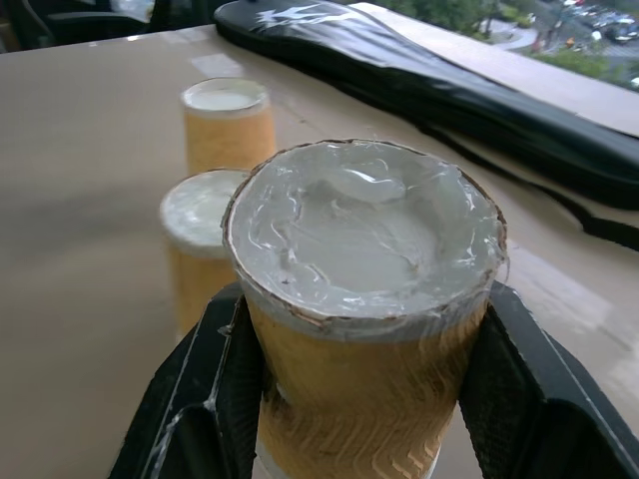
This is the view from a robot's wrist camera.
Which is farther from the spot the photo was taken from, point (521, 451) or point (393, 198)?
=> Point (393, 198) is the more distant one.
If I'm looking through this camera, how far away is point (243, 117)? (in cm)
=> I'd estimate 22.4 cm.
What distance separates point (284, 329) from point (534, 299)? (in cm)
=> About 21.5 cm apart.
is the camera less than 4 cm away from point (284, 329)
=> No.
